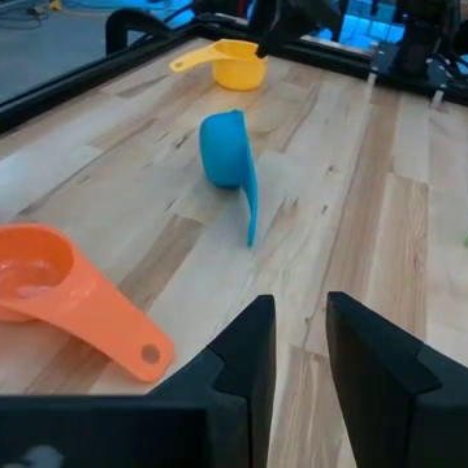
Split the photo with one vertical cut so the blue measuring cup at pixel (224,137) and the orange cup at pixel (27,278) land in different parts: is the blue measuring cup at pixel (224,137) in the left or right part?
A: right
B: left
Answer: A
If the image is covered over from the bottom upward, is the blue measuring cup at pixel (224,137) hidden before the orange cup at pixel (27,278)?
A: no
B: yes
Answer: A
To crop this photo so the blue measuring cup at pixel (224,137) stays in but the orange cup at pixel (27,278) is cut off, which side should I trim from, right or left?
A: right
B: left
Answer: B
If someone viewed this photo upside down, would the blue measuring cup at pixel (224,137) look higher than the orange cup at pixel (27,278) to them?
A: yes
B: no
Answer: B
